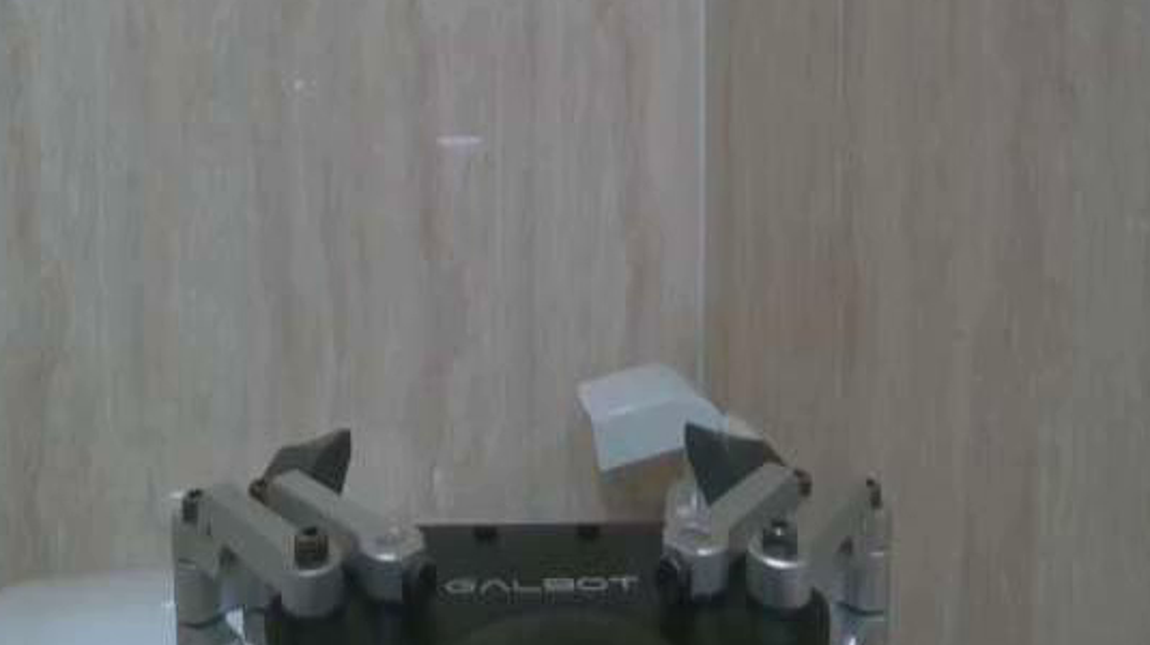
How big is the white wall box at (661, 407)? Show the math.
True size ≈ 9.9 cm
Edge pixels: (593, 428), (702, 395)
Size in pixels = √((702 - 593)² + (428 - 395)²) = 114 px
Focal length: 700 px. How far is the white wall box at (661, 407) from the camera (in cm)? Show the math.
Depth = focal length × true size / size in pixels = 700 × 9.9 / 114 = 60.8 cm
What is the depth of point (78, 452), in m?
0.69
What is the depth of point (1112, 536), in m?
0.31
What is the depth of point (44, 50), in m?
0.69
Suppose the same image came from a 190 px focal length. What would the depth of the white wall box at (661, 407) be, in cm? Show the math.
Depth = focal length × true size / size in pixels = 190 × 9.9 / 114 = 16.5 cm
